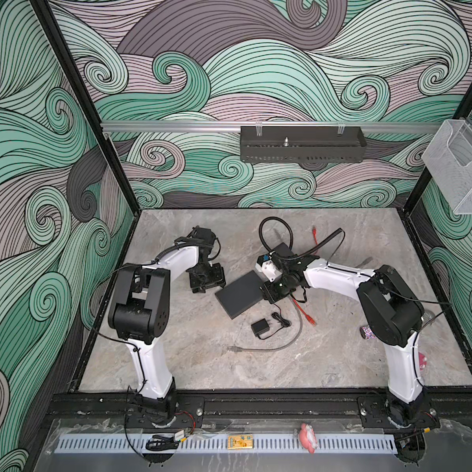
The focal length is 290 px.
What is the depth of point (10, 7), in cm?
65.3
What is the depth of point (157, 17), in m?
0.77
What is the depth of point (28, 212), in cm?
70.3
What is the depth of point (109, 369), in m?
0.82
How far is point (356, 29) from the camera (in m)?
0.79
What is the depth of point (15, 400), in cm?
65.6
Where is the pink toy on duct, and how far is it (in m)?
(308, 437), 0.669 m
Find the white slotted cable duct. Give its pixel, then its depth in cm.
(66, 443), 70.8 cm
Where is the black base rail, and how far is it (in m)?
(194, 409), 0.747 m
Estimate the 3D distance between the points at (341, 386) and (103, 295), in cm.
84.8
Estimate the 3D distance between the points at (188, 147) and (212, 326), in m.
0.65
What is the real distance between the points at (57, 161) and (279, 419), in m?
0.92
